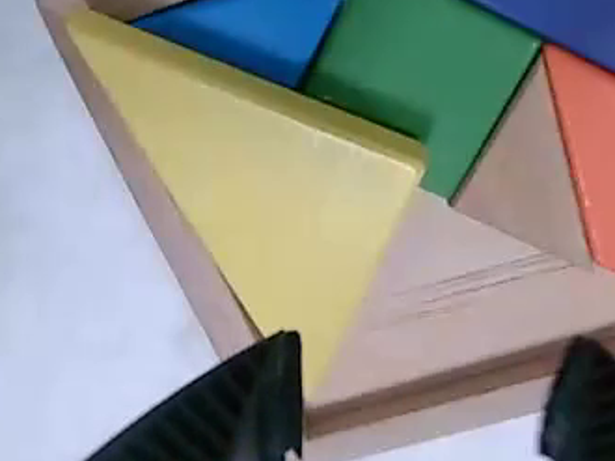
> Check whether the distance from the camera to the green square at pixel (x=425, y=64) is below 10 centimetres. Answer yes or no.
no
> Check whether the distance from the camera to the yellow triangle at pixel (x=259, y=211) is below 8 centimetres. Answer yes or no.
no
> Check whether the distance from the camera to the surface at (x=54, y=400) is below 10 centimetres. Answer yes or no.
no
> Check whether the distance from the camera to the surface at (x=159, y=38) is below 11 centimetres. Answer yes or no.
no
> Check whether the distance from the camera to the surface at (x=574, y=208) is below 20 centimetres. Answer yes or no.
yes
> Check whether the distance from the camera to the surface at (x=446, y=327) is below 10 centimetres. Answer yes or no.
no
